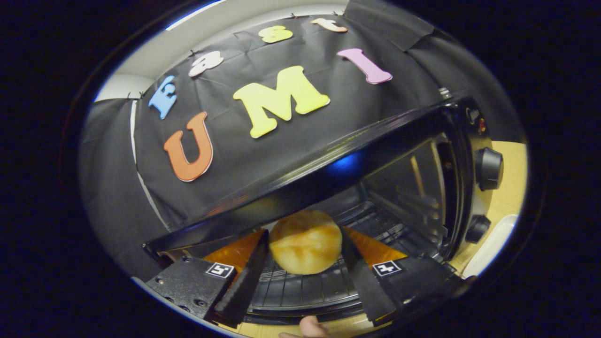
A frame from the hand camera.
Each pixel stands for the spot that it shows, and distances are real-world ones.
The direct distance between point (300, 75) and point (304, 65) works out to 3 in.
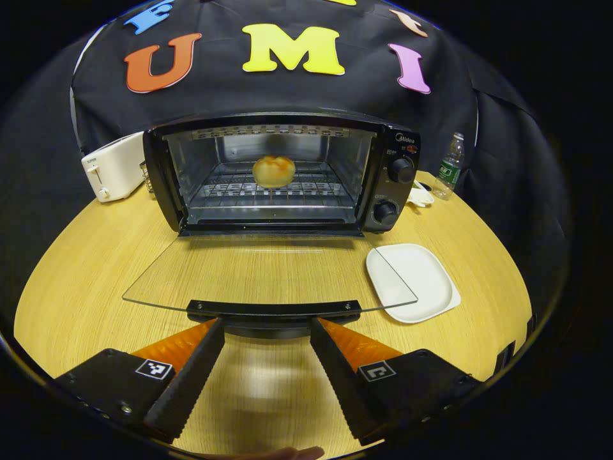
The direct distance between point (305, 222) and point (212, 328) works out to 7 in.
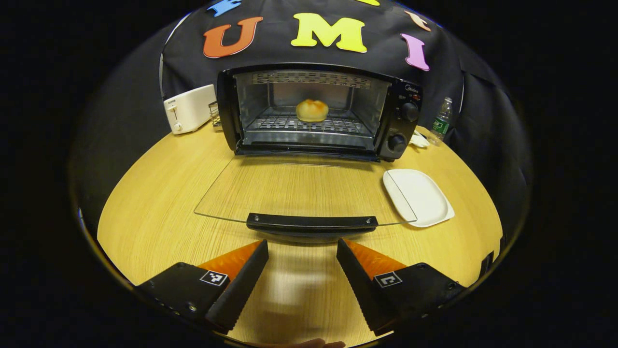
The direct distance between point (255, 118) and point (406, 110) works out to 11 in.
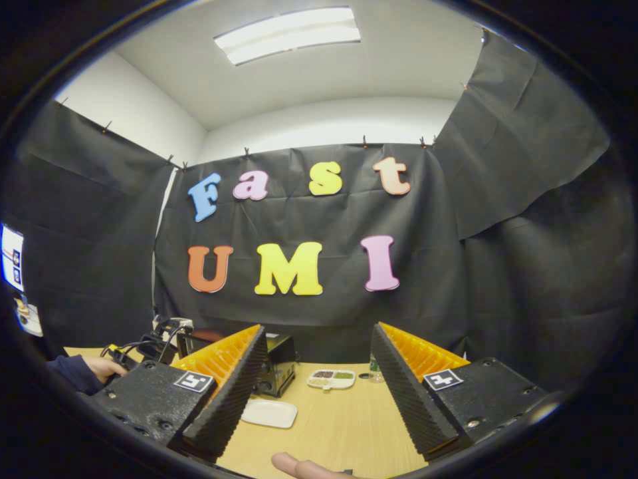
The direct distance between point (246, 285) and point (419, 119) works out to 93 in.
